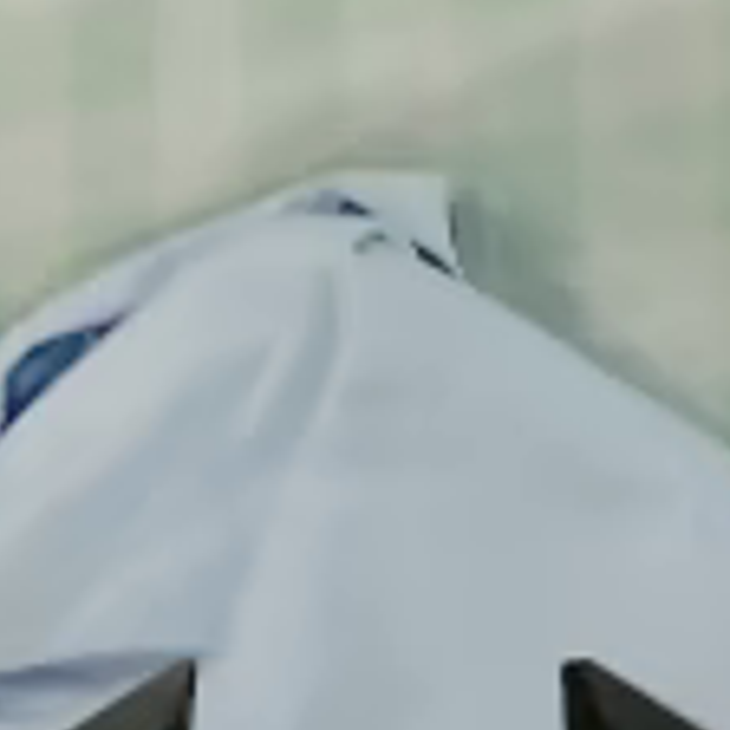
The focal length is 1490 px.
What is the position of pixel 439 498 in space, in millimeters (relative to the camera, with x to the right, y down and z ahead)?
(22, 39, 436)

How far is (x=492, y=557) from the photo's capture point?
42.7 centimetres

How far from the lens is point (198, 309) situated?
48.7 centimetres

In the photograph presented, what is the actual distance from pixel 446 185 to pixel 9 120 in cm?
18.5

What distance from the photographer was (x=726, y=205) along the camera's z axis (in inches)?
15.44

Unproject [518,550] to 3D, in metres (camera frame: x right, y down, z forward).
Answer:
(0.043, 0.053, 0.422)

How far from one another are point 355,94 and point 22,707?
24.7cm

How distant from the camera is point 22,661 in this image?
0.527 meters

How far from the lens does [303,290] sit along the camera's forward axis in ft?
1.523

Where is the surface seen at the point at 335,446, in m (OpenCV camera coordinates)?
(-0.009, 0.025, 0.457)

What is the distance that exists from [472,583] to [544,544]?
1.02 inches

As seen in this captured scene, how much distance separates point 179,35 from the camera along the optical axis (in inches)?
19.57

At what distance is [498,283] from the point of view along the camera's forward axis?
42.8 cm

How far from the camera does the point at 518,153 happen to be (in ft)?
1.399

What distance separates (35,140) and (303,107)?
117mm

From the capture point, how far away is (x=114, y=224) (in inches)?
20.09

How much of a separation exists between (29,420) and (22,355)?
0.023m

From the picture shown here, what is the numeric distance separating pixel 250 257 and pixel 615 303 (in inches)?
4.95
